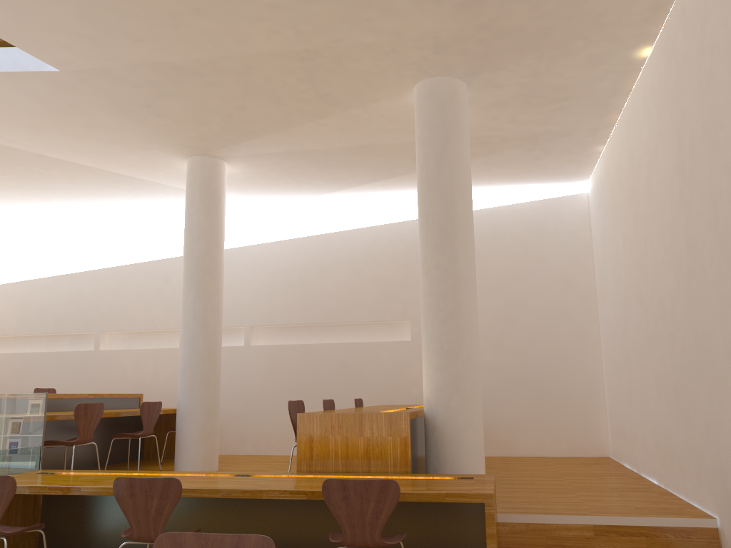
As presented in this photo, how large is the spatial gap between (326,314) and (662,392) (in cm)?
436

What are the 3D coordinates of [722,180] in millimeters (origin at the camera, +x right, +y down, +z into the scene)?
(1857, -489, 3297)

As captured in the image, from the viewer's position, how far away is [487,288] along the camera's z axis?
25.5ft

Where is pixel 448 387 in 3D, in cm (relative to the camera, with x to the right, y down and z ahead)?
(59, 80, 449)

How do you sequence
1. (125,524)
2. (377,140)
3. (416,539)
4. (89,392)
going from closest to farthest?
(416,539) < (125,524) < (377,140) < (89,392)

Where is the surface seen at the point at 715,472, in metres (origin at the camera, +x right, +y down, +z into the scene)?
(2.01, 1.14, 3.64)

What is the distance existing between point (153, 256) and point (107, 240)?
2.59 feet

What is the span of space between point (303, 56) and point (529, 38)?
1.64m

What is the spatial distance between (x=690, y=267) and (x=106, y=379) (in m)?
7.41

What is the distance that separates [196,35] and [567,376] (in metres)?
5.43

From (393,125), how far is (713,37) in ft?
10.0

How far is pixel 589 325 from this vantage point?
7.45 meters

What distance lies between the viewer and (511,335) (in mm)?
7617

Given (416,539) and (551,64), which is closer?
(416,539)

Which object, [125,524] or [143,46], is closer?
[125,524]

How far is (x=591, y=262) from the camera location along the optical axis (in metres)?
7.59

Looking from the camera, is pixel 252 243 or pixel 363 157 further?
pixel 252 243

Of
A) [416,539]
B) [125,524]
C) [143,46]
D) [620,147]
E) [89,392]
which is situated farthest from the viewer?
[89,392]

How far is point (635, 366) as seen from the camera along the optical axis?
5601mm

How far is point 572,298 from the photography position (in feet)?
24.8

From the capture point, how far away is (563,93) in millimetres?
5238

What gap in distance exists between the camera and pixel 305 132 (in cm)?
609

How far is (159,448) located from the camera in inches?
304
